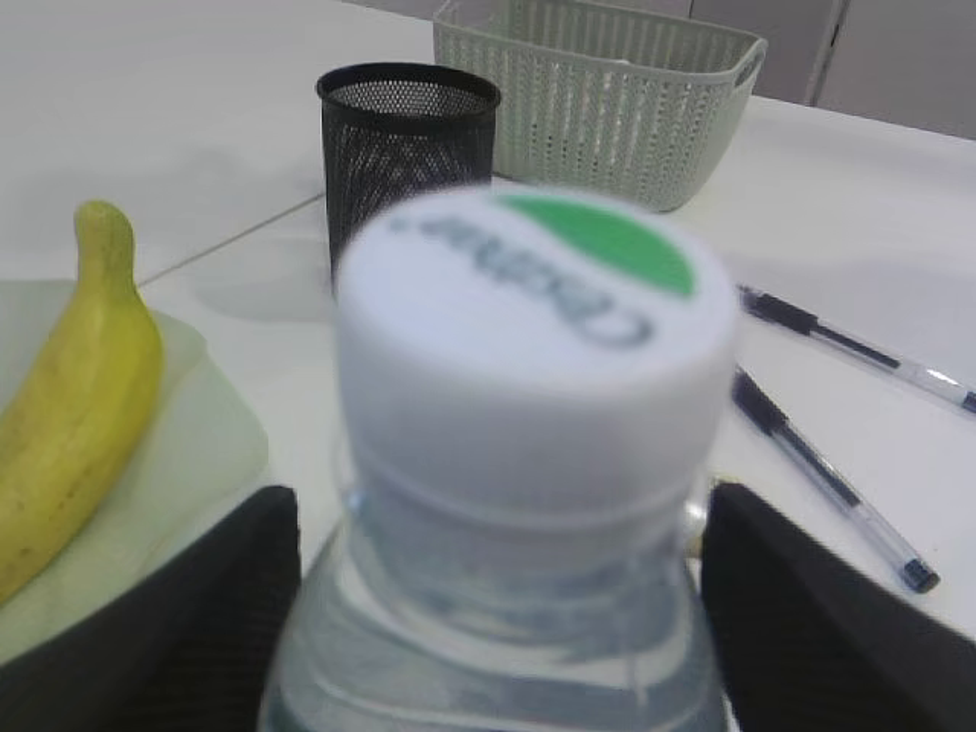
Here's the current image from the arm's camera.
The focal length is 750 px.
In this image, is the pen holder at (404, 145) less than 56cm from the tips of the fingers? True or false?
True.
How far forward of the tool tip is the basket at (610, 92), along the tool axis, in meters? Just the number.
0.378
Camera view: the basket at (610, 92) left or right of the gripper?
right
